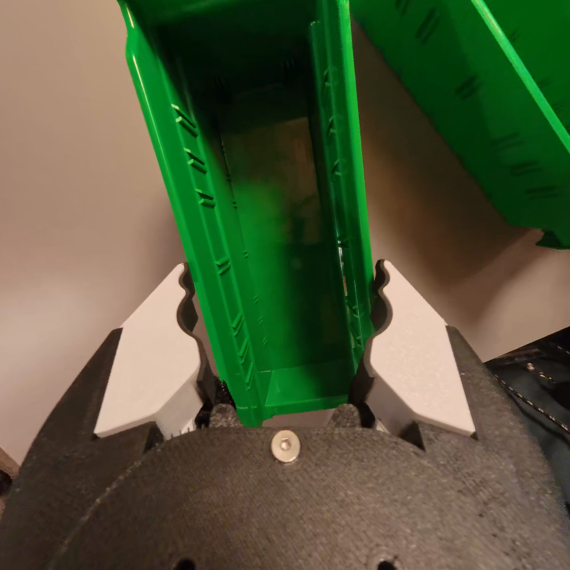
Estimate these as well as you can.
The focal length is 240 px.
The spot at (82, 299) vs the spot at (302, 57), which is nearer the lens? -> The spot at (302, 57)
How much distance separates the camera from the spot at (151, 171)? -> 24.4 cm
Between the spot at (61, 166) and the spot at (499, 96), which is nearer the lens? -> The spot at (499, 96)
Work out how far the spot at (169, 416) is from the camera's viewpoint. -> 6.2 cm
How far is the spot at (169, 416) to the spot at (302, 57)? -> 21.5 cm
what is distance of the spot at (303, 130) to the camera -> 18.9 cm
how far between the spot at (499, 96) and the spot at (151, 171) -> 28.6 cm
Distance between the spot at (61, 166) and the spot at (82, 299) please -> 14.5 cm
